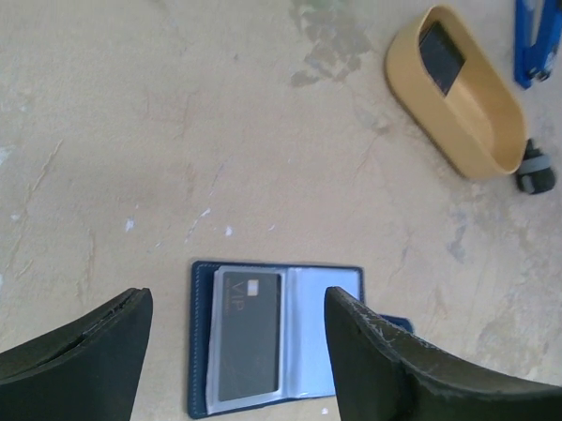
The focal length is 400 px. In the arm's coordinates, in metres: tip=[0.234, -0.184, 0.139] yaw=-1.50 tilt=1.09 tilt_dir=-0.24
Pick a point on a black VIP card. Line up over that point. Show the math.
Black VIP card: at (252, 290)
Spot straight below the gripper: (141, 297)
Error right in the image ≈ 0.075 m
Error up in the image ≈ 0.006 m
Image right, in the arm's axes = (cos(yaw), sin(yaw)) = (cos(-1.50), sin(-1.50)) = (0.071, -0.997)
Image up, in the arm's axes = (-sin(yaw), cos(yaw)) = (0.997, 0.071)
Move = error right × image right + error up × image up = 0.075 × (0.071, -0.997) + 0.006 × (0.997, 0.071) = (0.011, -0.074) m
Target = tip + move = (0.234, -0.184) + (0.011, -0.074) = (0.245, -0.258) m
Length of the move = √(0.011² + (-0.074)²) = 0.075 m
Already lined up (within 0.02 m)? 0.075 ≥ 0.02, so no
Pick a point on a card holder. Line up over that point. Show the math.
Card holder: at (258, 361)
Spot straight below the gripper: (141, 297)
Error right in the image ≈ 0.082 m
Error up in the image ≈ -0.044 m
Image right, in the arm's axes = (cos(yaw), sin(yaw)) = (cos(-1.50), sin(-1.50)) = (0.071, -0.997)
Image up, in the arm's axes = (-sin(yaw), cos(yaw)) = (0.997, 0.071)
Move = error right × image right + error up × image up = 0.082 × (0.071, -0.997) + (-0.044) × (0.997, 0.071) = (-0.038, -0.085) m
Target = tip + move = (0.234, -0.184) + (-0.038, -0.085) = (0.196, -0.269) m
Length of the move = √((-0.038)² + (-0.085)²) = 0.093 m
Already lined up (within 0.02 m)? 0.093 ≥ 0.02, so no
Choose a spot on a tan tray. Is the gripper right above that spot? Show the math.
Tan tray: at (476, 105)
Spot straight below the gripper: (141, 297)
Error right in the image ≈ 0.369 m
Error up in the image ≈ 0.220 m
Image right, in the arm's axes = (cos(yaw), sin(yaw)) = (cos(-1.50), sin(-1.50)) = (0.071, -0.997)
Image up, in the arm's axes = (-sin(yaw), cos(yaw)) = (0.997, 0.071)
Move = error right × image right + error up × image up = 0.369 × (0.071, -0.997) + 0.220 × (0.997, 0.071) = (0.246, -0.352) m
Target = tip + move = (0.234, -0.184) + (0.246, -0.352) = (0.480, -0.536) m
Length of the move = √(0.246² + (-0.352)²) = 0.429 m
Lined up (within 0.02 m)? 0.429 ≥ 0.02, so no
